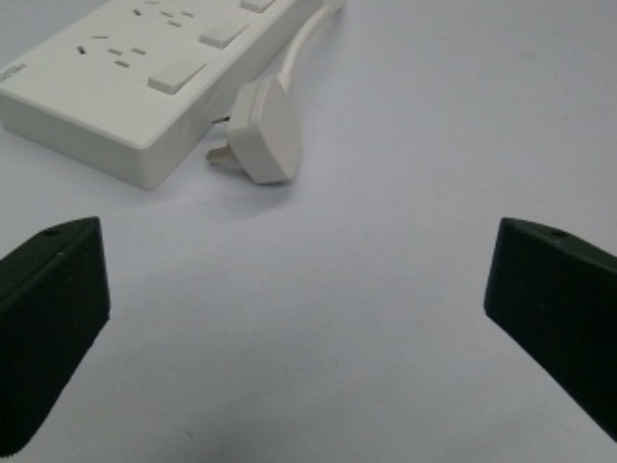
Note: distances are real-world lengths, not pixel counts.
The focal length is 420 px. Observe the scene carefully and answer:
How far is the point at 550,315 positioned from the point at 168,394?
0.106 meters

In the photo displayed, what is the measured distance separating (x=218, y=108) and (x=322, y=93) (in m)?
0.063

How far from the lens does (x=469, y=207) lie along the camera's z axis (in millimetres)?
198

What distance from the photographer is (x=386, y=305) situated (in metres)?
0.160

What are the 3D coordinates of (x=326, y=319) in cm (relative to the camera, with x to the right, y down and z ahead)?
(0.6, 3.2, 15.2)

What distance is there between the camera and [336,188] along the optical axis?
0.192 m

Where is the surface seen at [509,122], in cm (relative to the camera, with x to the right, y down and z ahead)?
(11.2, -6.1, 24.4)

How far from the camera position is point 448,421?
138 mm

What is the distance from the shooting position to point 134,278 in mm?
150

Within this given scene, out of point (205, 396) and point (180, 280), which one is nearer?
point (205, 396)

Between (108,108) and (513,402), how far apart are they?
188mm

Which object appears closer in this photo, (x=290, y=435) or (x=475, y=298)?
(x=290, y=435)

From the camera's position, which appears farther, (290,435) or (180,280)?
(180,280)

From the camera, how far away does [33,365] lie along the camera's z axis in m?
0.065

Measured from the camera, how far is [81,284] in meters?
0.079

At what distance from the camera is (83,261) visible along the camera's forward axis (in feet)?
0.261

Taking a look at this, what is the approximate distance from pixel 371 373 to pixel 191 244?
0.270 feet
